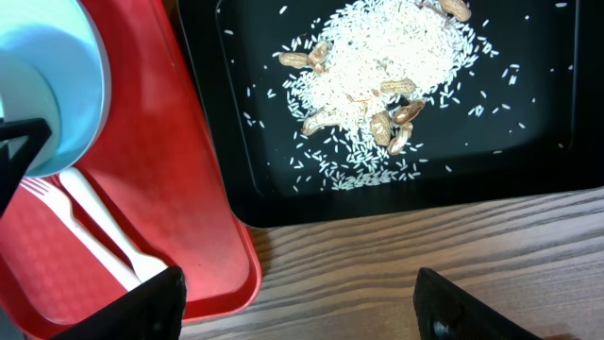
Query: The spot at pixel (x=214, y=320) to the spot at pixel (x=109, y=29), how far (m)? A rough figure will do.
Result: 0.29
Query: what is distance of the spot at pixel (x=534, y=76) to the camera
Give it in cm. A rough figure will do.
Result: 22
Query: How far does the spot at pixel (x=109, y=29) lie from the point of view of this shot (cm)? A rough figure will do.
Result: 25
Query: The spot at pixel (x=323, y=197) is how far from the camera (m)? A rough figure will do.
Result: 0.26
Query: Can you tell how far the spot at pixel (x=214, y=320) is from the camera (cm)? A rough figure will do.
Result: 31
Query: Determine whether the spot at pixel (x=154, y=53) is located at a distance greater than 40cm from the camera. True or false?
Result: False.
